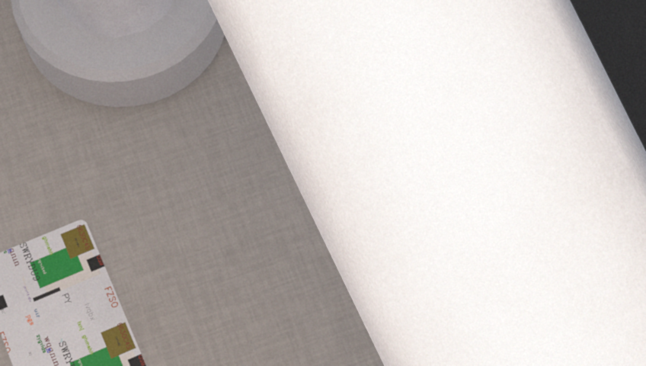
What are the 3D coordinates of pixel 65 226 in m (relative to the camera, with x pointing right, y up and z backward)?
(-0.119, -0.020, -0.661)

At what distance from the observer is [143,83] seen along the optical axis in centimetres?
66.1

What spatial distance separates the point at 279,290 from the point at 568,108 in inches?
16.65

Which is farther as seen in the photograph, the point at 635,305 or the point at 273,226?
the point at 273,226

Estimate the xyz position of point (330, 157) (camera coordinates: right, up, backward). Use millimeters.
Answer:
(1, 4, -241)

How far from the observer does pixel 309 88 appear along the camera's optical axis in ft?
0.787

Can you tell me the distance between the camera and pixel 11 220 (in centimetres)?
66.3

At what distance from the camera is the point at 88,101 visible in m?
0.680

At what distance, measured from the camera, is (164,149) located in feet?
2.220

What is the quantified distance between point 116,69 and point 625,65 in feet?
2.978

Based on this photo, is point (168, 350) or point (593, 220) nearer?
point (593, 220)

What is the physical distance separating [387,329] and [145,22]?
432mm

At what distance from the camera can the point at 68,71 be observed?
656 millimetres

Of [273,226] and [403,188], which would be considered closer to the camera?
[403,188]

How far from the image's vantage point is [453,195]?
0.759 ft

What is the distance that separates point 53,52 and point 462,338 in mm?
456

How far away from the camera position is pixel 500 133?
0.758ft

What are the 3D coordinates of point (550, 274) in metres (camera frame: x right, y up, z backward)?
(0.036, -0.015, -0.229)

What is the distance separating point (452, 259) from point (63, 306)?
439 mm

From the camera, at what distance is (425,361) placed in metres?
0.239

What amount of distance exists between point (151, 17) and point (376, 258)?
17.08 inches
